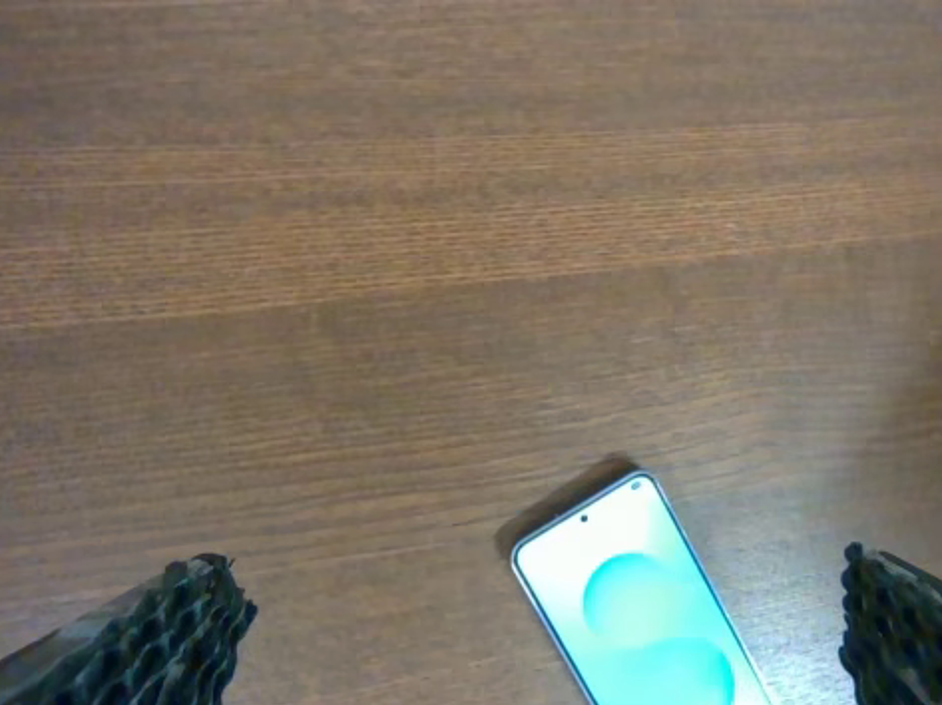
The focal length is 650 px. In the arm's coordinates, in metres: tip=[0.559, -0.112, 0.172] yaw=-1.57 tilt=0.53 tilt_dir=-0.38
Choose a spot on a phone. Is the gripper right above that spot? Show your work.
Phone: at (616, 584)
Spot straight below the gripper: (456, 455)
Offset right in the picture ≈ 0.066 m
Offset up in the picture ≈ -0.054 m
Picture right, in the arm's axes = (cos(yaw), sin(yaw)) = (cos(-1.57), sin(-1.57)) = (0.001, -1.000)
Picture up, in the arm's axes = (-sin(yaw), cos(yaw)) = (1.000, 0.001)
Move = offset right × picture right + offset up × picture up = 0.066 × (0.001, -1.000) + (-0.054) × (1.000, 0.001) = (-0.054, -0.066) m
New position = tip + move = (0.559, -0.112) + (-0.054, -0.066) = (0.505, -0.178) m
Distance to move = √((-0.054)² + (-0.066)²) = 0.085 m
Lined up (within 0.02 m)? 0.085 ≥ 0.02, so no
